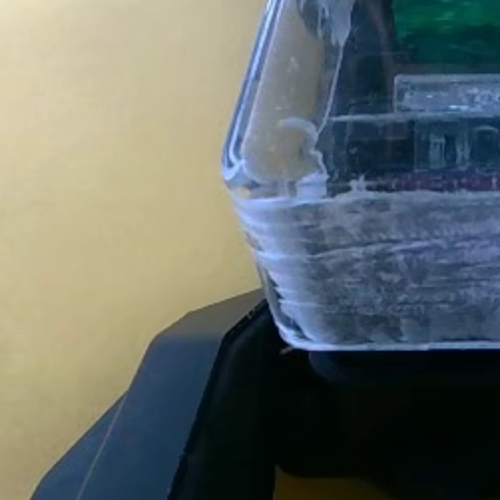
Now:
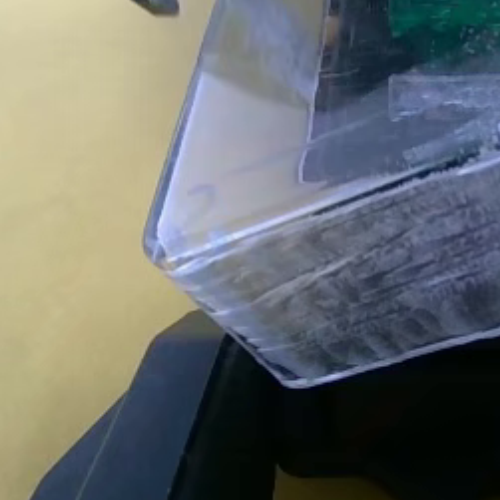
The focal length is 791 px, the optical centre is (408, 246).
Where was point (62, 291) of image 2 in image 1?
[45, 295]
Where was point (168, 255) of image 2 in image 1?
moved
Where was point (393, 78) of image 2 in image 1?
moved
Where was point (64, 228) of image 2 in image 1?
[46, 231]
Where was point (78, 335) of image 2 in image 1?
[61, 339]
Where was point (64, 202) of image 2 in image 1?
[46, 205]
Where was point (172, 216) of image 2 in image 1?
moved
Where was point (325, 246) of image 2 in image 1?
moved
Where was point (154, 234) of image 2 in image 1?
moved
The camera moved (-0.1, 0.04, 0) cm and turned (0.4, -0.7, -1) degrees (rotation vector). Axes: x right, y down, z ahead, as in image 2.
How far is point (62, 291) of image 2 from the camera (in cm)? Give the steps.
Same point in image 1: (45, 295)
Lens distortion: small
Corrected for the turn = (45, 295) rotated by (-0.4, 0.7, 1) degrees = (56, 294)
Disparity in x = 56 - 62 = -6 px, too small to triangulate
Estimated depth ≈ 12.1 cm
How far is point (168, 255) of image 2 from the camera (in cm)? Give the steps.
Same point in image 1: it moved, so can't triangulate
Estimated depth ≈ 7.0 cm
